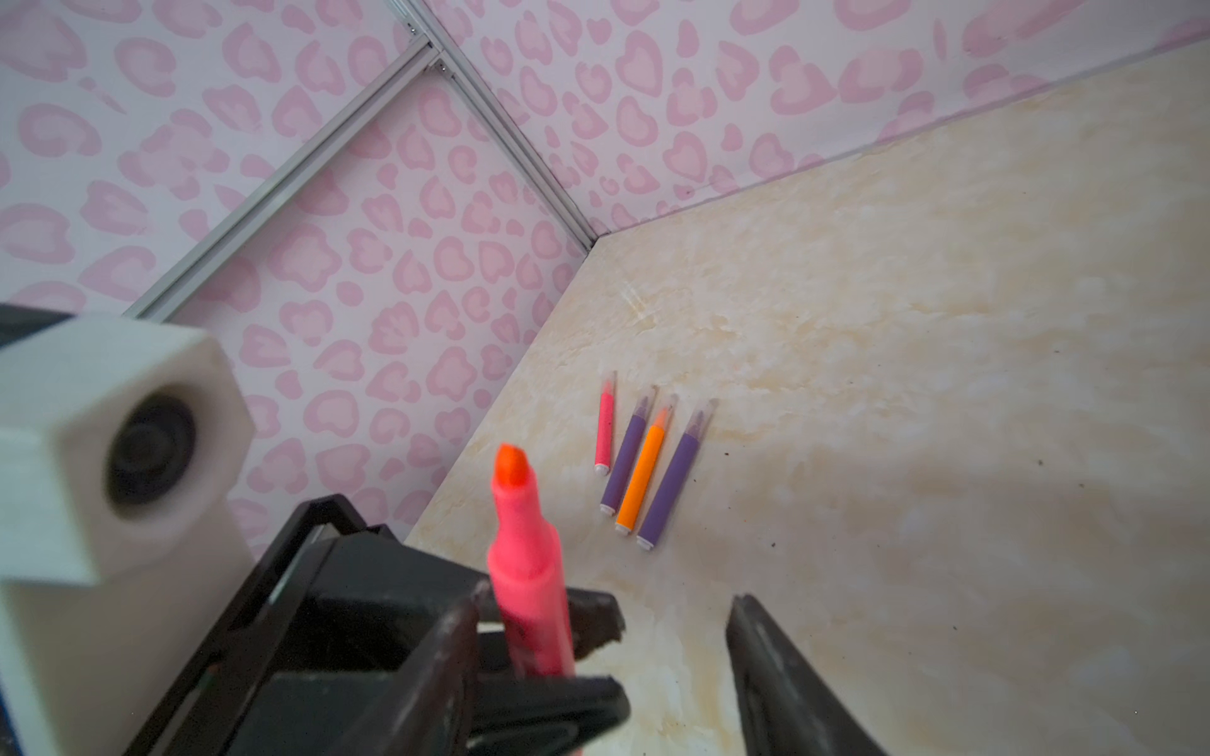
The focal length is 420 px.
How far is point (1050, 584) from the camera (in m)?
0.198
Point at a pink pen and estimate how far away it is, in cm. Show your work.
Pixel: (523, 552)
Endpoints: (488, 566), (560, 557)
Size in pixels = √((560 - 488)² + (566 - 557)²) = 73 px
True size ≈ 1.4 cm
Depth = focal length · true size / size in pixels = 420 · 1.4 / 73 = 8.1 cm
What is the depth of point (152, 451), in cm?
7.1
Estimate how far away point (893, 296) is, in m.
0.339
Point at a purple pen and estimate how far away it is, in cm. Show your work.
Pixel: (687, 450)
Endpoints: (643, 548), (709, 400)
Size in pixels = √((709 - 643)² + (548 - 400)²) = 162 px
True size ≈ 13.6 cm
Depth = focal length · true size / size in pixels = 420 · 13.6 / 162 = 35.3 cm
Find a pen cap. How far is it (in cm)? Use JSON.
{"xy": [708, 405], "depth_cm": 39.0}
